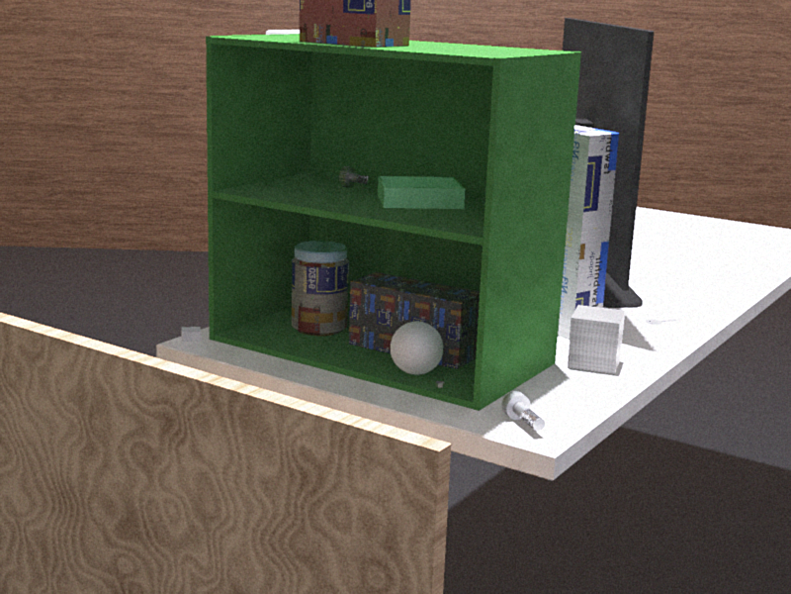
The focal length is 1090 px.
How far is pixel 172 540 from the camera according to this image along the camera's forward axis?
3.707 ft

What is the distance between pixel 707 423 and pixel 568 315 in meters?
1.700

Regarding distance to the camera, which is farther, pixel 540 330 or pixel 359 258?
pixel 359 258

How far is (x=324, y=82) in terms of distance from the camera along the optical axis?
5.136ft

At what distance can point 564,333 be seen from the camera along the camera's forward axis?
156.5 centimetres

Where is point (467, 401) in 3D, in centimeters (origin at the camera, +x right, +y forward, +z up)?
(8.5, 129.1, -12.4)

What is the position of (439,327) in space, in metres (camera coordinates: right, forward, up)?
(0.056, 1.395, -0.039)

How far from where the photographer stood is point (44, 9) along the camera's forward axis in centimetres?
451.1

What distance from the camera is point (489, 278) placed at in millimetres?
1245

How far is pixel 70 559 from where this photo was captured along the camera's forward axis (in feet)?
4.050

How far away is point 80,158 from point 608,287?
133.86 inches

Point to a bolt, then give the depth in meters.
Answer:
(352, 178), 1.491 meters

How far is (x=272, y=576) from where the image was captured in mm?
1059

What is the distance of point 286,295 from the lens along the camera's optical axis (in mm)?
1618

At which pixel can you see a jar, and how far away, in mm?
[319, 288], 1482 mm

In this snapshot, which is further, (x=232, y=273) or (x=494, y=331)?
(x=232, y=273)

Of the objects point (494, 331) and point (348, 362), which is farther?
point (348, 362)

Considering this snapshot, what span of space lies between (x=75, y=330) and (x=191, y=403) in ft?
9.070

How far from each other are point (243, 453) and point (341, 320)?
0.486m
